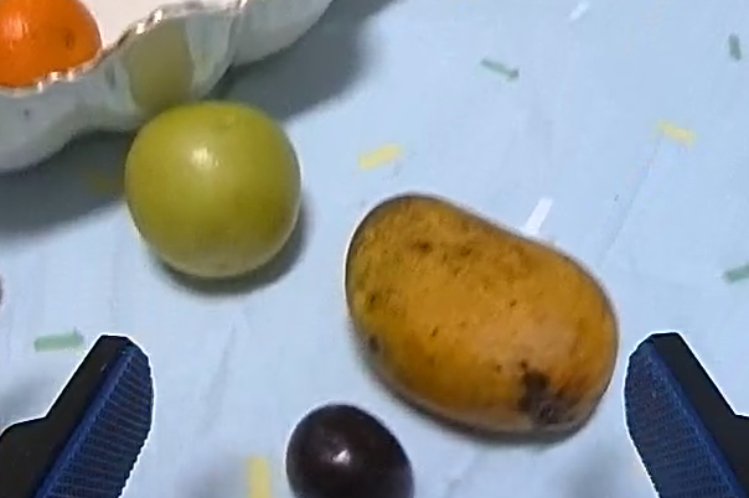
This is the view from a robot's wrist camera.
After releasing the dark fruit located at column 351, row 478, which way in the camera image should the wrist move to get to the mango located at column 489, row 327, right or left?
Answer:
Right.
If you listed the objects in the order a Hebrew reader scans a line, which comes first, the mango or the green fruit located at column 213, row 176?
Answer:
The mango.
In pixel coordinates where y counts downward from the top row, which of the green fruit located at column 213, row 176 or the mango has the larger y value?
Answer:
The mango.
